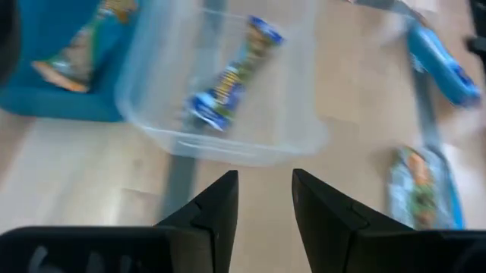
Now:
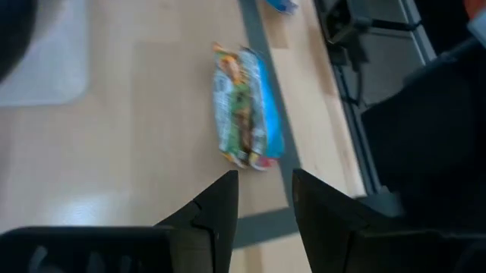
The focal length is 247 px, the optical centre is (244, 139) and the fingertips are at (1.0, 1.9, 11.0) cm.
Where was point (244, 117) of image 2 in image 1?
[425, 222]
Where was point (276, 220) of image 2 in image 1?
out of view
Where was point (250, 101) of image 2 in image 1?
[432, 206]
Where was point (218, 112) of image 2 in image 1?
[394, 208]
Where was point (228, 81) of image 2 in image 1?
[409, 178]
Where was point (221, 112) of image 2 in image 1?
[397, 209]
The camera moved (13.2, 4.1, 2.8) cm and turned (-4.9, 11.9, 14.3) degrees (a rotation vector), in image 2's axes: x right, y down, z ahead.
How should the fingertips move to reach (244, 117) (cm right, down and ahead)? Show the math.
Same point in image 1: (425, 222)
Lens distortion: small
With the camera's turn undone = (425, 222) rotated by (4.9, -11.9, -14.3) degrees = (364, 156)
Disparity in x = 364 - 244 = 120 px
Pixels from centre = 364 - 244 = 120 px
Depth = (focal length · move right - pixels from centre · move ahead) / disparity = (247 · 13.2 - 120 · 2.8) / 120 = (3260.4 - 336) / 120 = 2924.4 / 120 = 24.4 cm
Right of the camera = (x - centre x) · depth / focal length = (244 - 244) · 24.4 / 247 = 0.0 cm
Down from the camera = (y - centre y) · depth / focal length = (117 - 139) · 24.4 / 247 = -2.2 cm
Offset = (right, down, depth) - fingertips = (0.0, -2.2, 24.4) - (1.0, 1.9, 11.0) = (-1.0, -4.1, 13.4) cm
Is that point where the fingertips would close? no
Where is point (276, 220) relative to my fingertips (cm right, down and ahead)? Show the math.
Same point in image 1: out of view, so can't triangulate
Depth by eye ≈ 25.4 cm
Right of the camera = (x - centre x) · depth / focal length = (276 - 244) · 25.4 / 247 = 3.3 cm
Down from the camera = (y - centre y) · depth / focal length = (220 - 139) · 25.4 / 247 = 8.3 cm
Offset = (right, down, depth) - fingertips = (3.3, 8.3, 25.4) - (1.0, 1.9, 11.0) = (2.3, 6.4, 14.4) cm
Is that point where the fingertips would close? no
